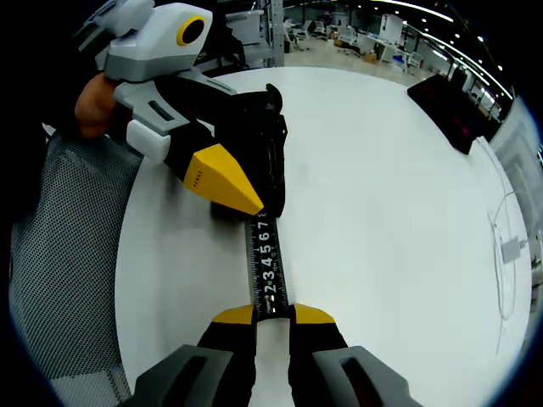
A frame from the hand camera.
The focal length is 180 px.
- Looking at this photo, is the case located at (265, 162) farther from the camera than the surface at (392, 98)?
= No
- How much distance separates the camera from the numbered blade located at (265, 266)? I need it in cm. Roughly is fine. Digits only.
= 11
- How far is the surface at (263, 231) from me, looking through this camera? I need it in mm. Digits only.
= 127
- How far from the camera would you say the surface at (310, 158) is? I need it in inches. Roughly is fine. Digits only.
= 7
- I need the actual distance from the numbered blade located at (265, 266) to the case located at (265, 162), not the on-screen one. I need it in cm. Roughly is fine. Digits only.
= 7
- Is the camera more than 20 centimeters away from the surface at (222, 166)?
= No
